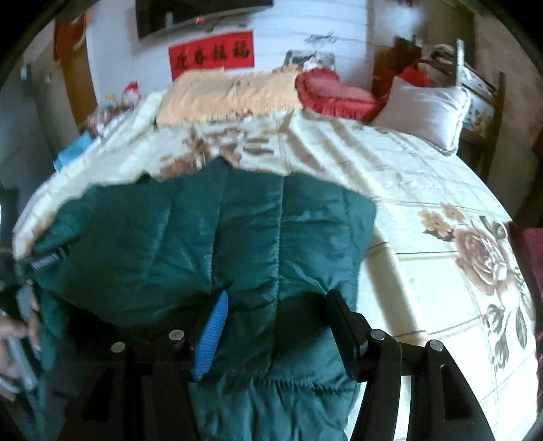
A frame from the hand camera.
Query: camera distance: the spot at pixel [330, 186] less than the jacket located at [203, 237]? True or false?
Result: False
Query: How far back from the lens is the spot at pixel [243, 211] (centimetres)?
Result: 15.2
Query: Need the closer of the spot at pixel [409, 232] and the spot at pixel [415, 175] to the camera.
Result: spot at pixel [409, 232]
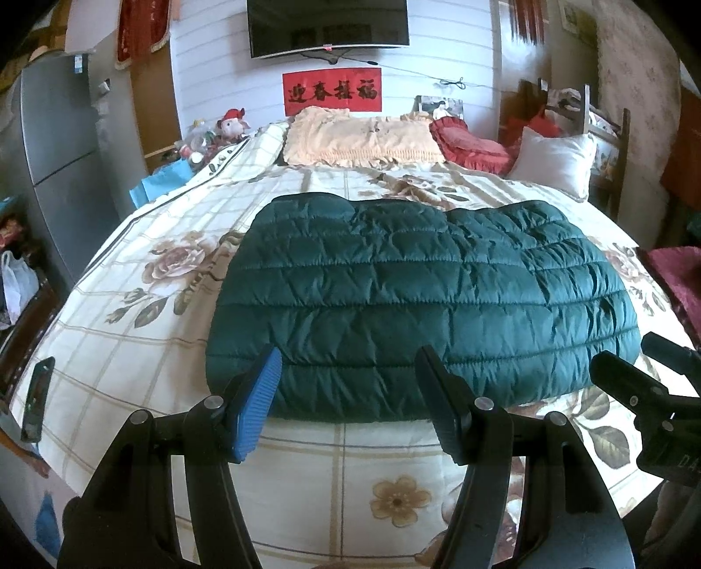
Query: camera distance: the spot at pixel [368, 111] less than the dark green quilted jacket located at [421, 298]? True or false?
Result: False
Query: How far back from the lens is the bed located at [333, 473] (centimetres)?
Result: 17.3
Query: Need the closer of the spot at pixel [439, 186] and the spot at pixel [176, 175] to the camera.
Result: spot at pixel [439, 186]
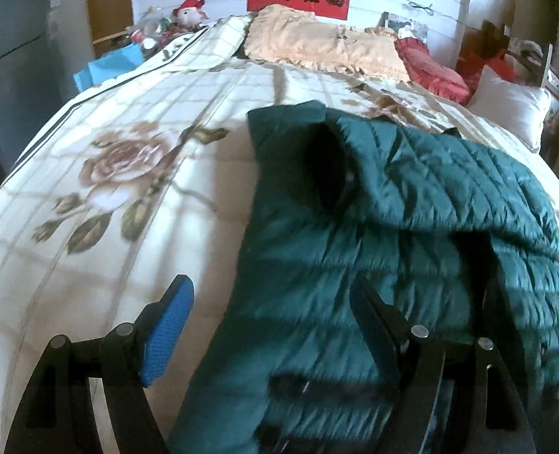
Query: camera distance: the peach pillow located at [322, 45] less than the dark green quilted puffer jacket located at [416, 237]? True or false?
Result: False
Query: How far back from the lens is the bed located at [111, 196] (centimetres)?
Result: 25.4
Query: Need the closer of the red cushion located at [433, 69] and the spot at pixel [332, 111] to the camera.
Result: spot at pixel [332, 111]
